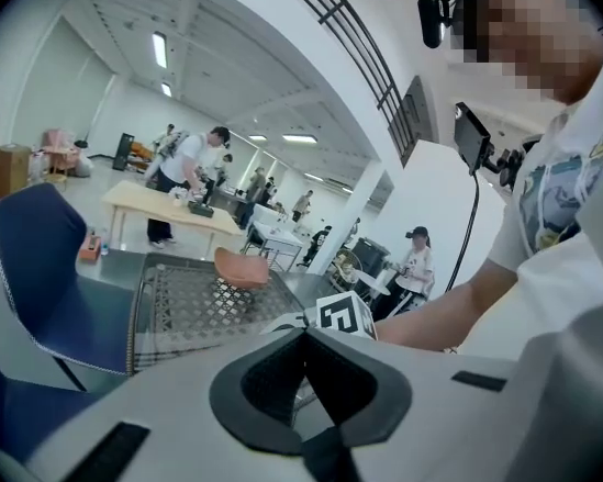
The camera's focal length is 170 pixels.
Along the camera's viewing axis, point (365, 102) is 171cm out.
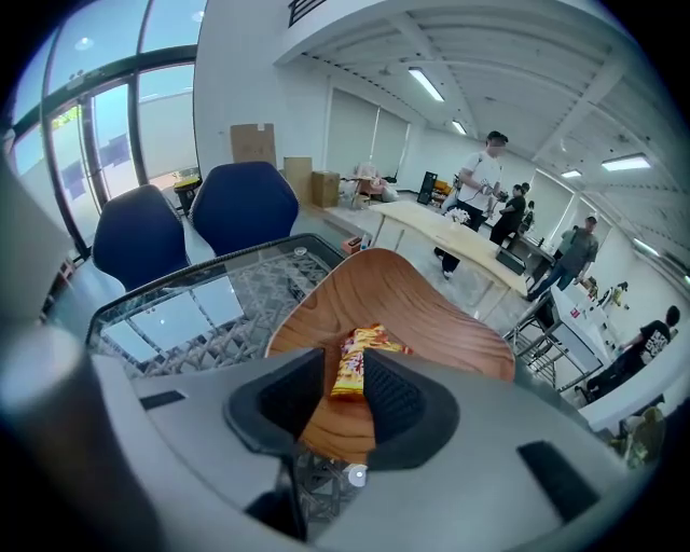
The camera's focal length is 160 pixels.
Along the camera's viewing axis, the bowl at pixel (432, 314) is 20cm out.
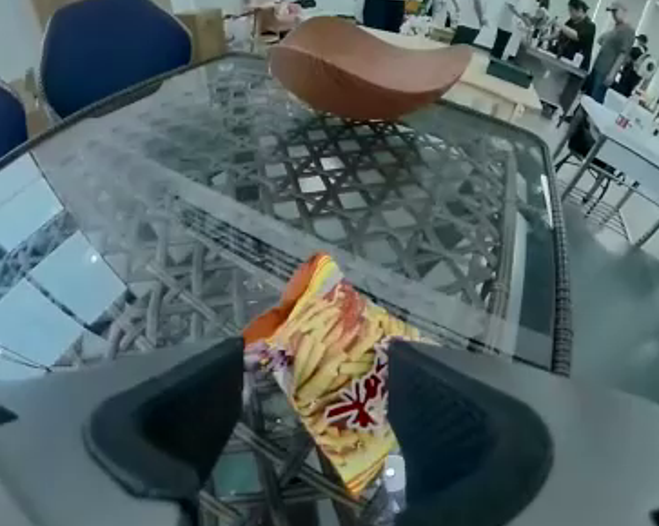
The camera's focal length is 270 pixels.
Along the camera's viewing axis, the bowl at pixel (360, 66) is 32cm out.
